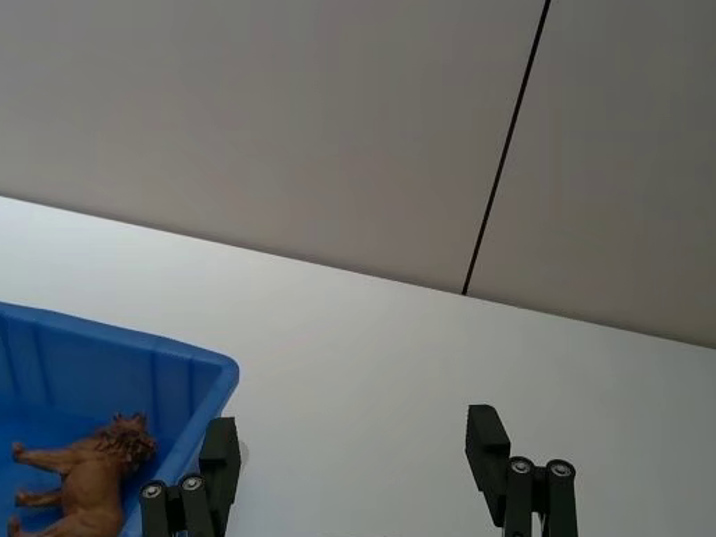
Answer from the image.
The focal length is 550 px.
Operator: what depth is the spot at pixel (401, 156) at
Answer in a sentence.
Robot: I'd say 19.8 in.
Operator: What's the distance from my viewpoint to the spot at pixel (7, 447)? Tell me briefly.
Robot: Looks like 12.2 in.
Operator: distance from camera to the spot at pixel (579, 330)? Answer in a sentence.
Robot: Its depth is about 20.7 in.
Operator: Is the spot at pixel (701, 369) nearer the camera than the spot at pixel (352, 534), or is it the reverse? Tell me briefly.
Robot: The spot at pixel (352, 534), I think.
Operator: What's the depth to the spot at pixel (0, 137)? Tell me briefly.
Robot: 22.0 in from the camera.
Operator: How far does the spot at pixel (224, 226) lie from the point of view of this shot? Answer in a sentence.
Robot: I'd say 22.5 in.
